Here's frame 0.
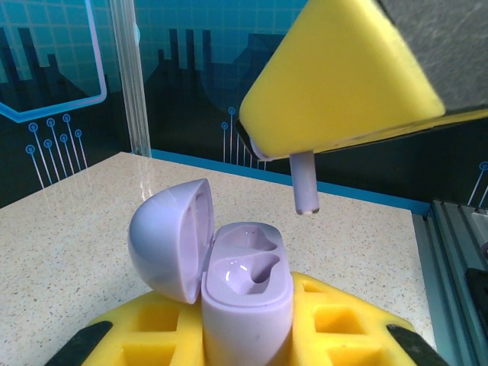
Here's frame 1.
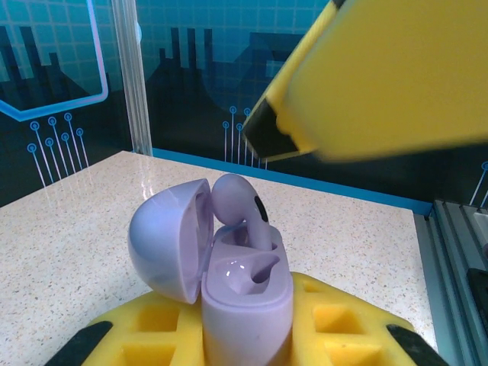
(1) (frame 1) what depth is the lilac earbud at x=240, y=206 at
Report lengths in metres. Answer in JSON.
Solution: {"estimate_m": 0.083}
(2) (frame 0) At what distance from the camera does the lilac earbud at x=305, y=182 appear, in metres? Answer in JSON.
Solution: {"estimate_m": 0.078}
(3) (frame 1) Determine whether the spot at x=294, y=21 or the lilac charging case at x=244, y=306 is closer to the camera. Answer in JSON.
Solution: {"estimate": "lilac charging case at x=244, y=306"}
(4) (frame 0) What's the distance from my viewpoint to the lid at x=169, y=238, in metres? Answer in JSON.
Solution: {"estimate_m": 0.062}
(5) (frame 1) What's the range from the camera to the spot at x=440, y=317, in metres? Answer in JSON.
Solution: {"estimate_m": 0.356}
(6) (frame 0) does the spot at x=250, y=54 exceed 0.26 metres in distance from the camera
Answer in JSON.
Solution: {"estimate": true}
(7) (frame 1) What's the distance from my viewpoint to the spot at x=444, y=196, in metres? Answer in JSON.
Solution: {"estimate_m": 0.596}
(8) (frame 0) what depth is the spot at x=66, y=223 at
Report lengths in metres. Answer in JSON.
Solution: {"estimate_m": 0.504}
